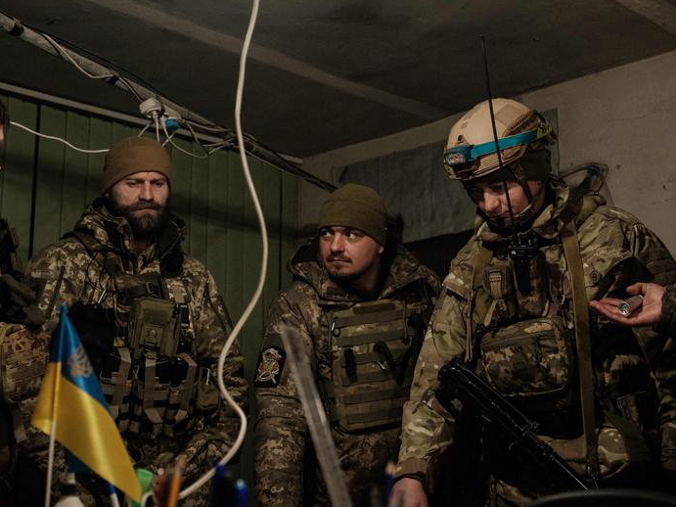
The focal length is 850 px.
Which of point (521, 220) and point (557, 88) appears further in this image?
point (557, 88)

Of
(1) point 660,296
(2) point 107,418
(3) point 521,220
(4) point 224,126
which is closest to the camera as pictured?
(2) point 107,418

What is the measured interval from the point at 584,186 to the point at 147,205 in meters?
2.37

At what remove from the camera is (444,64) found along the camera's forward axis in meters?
4.59

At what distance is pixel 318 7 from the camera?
12.9 ft

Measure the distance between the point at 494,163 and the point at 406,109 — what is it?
1938 mm

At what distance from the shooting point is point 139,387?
3873 mm

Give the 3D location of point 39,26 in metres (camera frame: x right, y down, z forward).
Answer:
(-1.47, -1.11, 4.13)

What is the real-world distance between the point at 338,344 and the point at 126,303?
1022 mm

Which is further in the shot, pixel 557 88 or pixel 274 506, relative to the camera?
pixel 557 88

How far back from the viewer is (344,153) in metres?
6.00

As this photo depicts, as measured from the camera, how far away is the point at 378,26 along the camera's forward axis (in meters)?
4.15

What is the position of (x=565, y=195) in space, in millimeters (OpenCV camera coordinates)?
(925, -237, 3443)

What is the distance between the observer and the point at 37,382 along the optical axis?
9.70 ft

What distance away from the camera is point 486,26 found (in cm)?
413

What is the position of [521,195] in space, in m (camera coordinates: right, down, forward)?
(0.75, -0.24, 3.46)

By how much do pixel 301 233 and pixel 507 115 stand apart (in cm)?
283

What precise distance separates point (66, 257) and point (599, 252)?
2.36 m

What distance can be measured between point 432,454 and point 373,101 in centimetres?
250

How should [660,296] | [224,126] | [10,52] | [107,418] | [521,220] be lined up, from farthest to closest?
[224,126], [10,52], [521,220], [660,296], [107,418]

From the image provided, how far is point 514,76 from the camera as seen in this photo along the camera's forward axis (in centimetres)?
479

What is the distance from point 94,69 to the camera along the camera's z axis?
4065 millimetres

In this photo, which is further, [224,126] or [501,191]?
[224,126]
